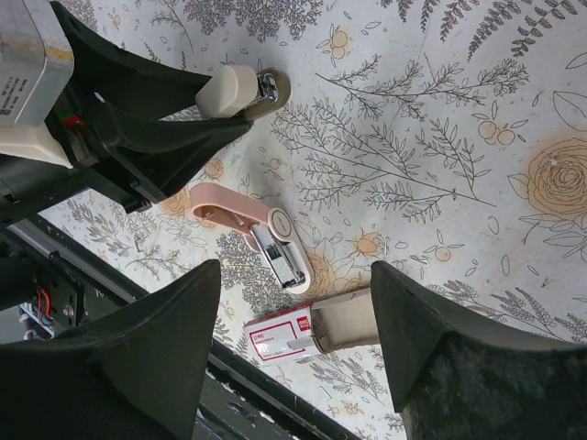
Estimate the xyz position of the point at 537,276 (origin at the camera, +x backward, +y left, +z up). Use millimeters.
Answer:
(-201, -136, -30)

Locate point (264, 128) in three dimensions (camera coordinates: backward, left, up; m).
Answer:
(-0.264, 0.024, 0.070)

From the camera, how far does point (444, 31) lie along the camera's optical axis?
0.197 m

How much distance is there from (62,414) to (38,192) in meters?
0.175

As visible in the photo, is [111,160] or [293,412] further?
[293,412]

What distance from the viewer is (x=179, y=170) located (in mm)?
242

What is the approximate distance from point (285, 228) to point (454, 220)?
0.368ft

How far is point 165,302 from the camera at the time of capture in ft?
0.317

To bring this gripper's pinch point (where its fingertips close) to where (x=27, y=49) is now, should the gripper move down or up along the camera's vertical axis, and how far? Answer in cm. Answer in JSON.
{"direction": "up", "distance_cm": 7.6}

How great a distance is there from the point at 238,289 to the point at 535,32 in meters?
0.263

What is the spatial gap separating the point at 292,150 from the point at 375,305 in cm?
15.0

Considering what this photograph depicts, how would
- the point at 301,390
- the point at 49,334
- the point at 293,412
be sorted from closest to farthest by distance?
the point at 301,390 < the point at 293,412 < the point at 49,334

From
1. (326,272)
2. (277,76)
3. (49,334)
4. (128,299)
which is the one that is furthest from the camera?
(49,334)

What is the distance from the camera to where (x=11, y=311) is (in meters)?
0.543

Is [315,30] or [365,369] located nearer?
[315,30]

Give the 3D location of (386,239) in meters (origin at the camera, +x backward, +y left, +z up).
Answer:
(-0.239, -0.060, -0.010)

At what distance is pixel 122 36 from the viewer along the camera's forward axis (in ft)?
1.023

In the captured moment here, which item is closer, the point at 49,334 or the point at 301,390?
the point at 301,390

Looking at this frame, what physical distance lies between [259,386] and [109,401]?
0.306 m

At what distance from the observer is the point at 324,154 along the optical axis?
0.247m

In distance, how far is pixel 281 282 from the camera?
0.868 feet

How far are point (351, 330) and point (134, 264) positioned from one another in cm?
23.8

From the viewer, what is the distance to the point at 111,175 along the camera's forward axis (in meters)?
0.197

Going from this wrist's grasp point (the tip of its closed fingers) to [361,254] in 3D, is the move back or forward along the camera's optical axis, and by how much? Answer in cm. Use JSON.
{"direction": "forward", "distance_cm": 10.0}

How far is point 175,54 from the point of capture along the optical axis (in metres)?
0.288

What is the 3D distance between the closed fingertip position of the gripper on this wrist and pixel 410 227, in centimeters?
11.0

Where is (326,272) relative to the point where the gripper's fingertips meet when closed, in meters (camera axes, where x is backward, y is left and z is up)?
(-0.116, -0.022, -0.017)
